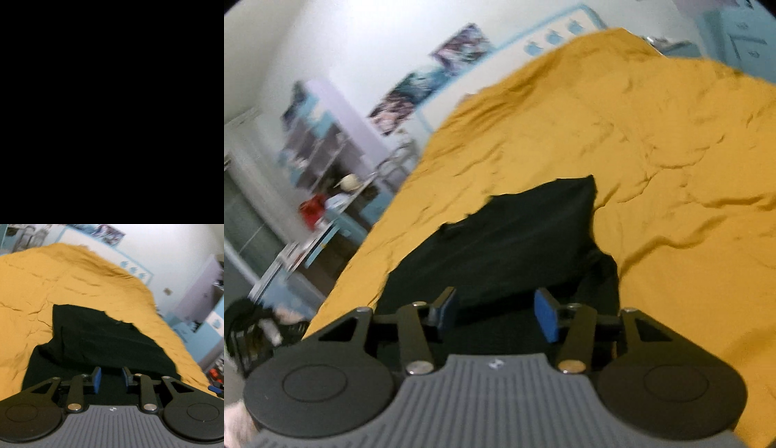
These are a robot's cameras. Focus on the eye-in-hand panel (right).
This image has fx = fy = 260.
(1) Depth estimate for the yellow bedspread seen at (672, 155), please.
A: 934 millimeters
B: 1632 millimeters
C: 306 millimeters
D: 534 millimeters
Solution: C
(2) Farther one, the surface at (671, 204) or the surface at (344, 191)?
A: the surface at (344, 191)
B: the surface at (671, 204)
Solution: A
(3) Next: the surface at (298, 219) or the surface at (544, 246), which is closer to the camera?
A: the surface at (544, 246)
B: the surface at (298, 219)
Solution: A
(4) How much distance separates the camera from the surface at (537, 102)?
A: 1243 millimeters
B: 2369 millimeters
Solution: A
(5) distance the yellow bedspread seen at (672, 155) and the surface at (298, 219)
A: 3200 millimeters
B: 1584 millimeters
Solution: A
